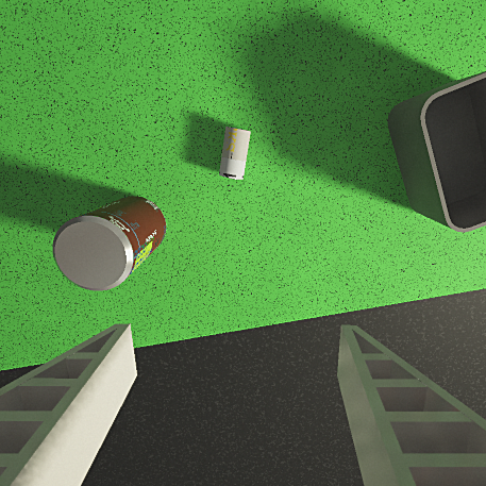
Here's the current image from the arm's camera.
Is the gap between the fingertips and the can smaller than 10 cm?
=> No
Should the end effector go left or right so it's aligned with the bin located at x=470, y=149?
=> right
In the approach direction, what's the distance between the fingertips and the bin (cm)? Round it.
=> 33
